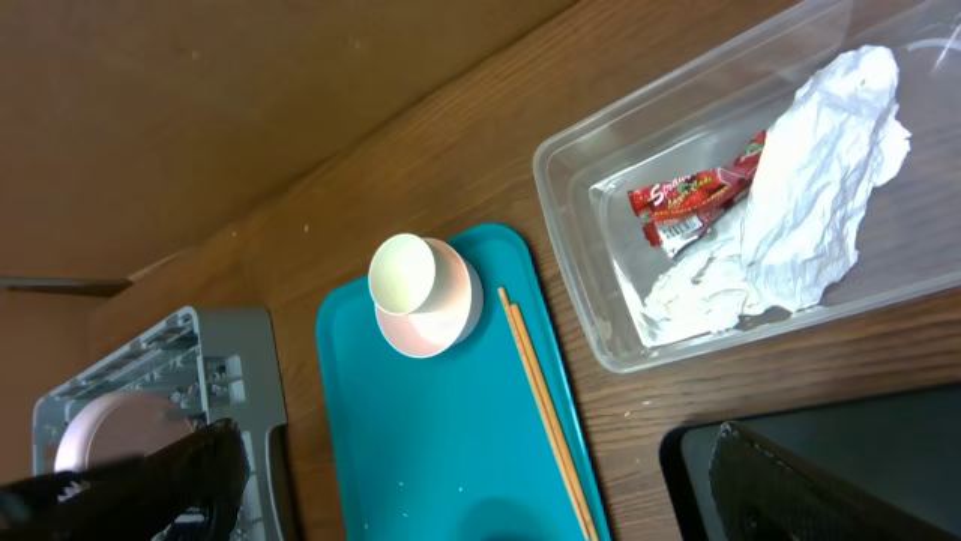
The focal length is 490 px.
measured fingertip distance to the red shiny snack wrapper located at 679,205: 33.7 cm
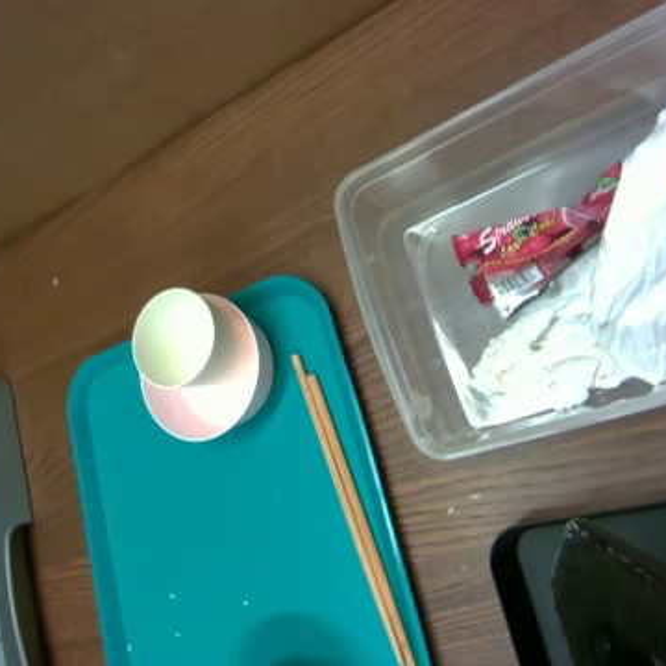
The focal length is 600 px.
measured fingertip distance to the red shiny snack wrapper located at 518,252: 33.7 cm
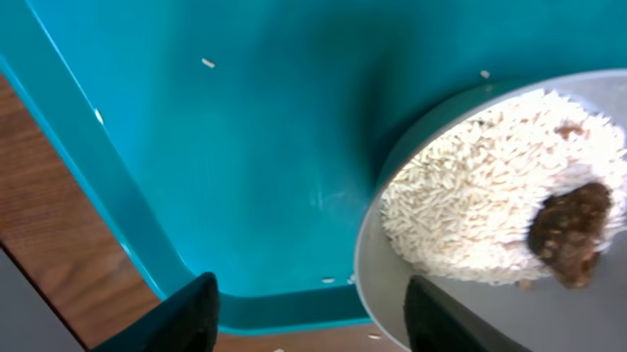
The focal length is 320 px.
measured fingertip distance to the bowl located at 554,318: 11.2 cm
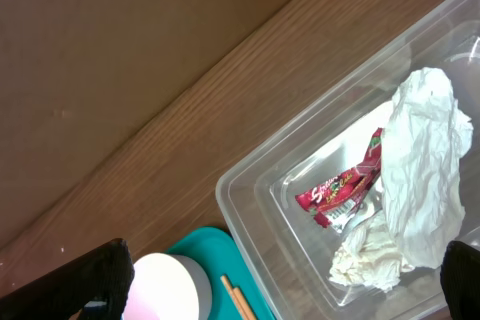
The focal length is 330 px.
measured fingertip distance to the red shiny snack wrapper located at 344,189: 24.3 cm
